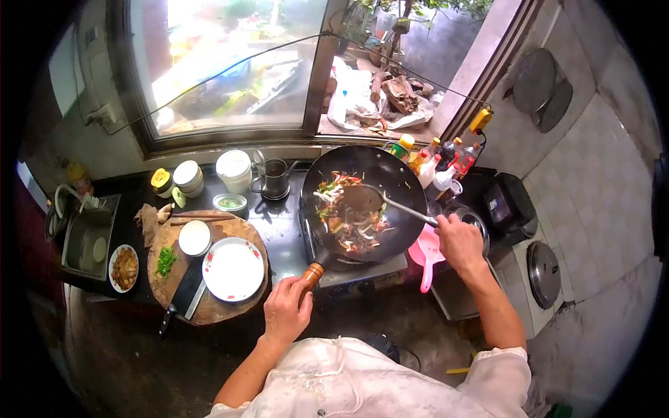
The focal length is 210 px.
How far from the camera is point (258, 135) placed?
71.4 centimetres

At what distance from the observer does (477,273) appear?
0.30m

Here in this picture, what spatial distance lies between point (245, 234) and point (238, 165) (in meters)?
0.24

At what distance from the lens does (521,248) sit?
3.238 ft

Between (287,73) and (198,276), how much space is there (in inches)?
33.99

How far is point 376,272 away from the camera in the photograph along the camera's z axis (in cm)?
59.5

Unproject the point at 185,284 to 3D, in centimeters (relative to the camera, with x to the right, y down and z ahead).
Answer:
(-44.2, 21.9, 45.4)

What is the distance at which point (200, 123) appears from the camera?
27.54 inches

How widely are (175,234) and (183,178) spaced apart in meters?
0.19

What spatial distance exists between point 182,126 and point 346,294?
919mm

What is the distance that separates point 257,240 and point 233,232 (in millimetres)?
79

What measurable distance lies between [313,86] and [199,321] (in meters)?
0.77

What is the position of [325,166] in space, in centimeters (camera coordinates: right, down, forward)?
(-5.2, -12.0, 62.1)

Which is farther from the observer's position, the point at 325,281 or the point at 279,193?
the point at 279,193

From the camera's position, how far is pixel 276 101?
80.3 centimetres

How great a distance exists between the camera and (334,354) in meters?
0.34

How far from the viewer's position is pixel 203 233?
49.6 centimetres

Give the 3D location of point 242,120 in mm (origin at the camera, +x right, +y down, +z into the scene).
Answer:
(-443, -384, 820)

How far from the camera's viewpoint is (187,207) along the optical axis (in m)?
0.79
